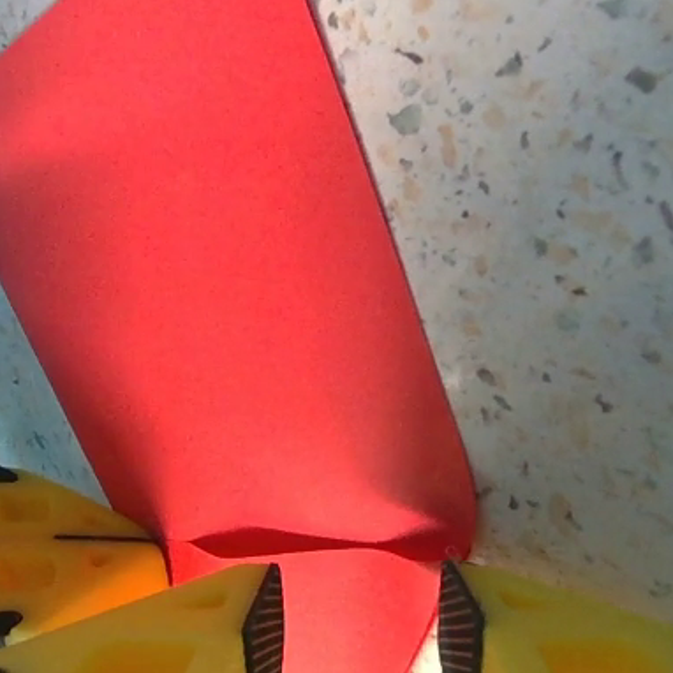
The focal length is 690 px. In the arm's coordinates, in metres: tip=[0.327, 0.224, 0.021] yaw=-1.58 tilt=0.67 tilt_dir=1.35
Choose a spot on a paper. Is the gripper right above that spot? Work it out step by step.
Paper: pixel (155, 166)
Spot straight below the gripper: (416, 550)
Gap right in the image ≈ -0.051 m
Gap up in the image ≈ 0.054 m
Image right, in the arm's axes = (cos(yaw), sin(yaw)) = (cos(-1.58), sin(-1.58)) = (-0.009, -1.000)
Image up, in the arm's axes = (-sin(yaw), cos(yaw)) = (1.000, -0.009)
Move = gap right × image right + gap up × image up = -0.051 × (-0.009, -1.000) + 0.054 × (1.000, -0.009) = (0.054, 0.051) m
Target = tip + move = (0.327, 0.224) + (0.054, 0.051) = (0.381, 0.275) m
Length of the move = √(0.054² + 0.051²) = 0.074 m
Lined up (within 0.02 m)? 0.074 ≥ 0.02, so no
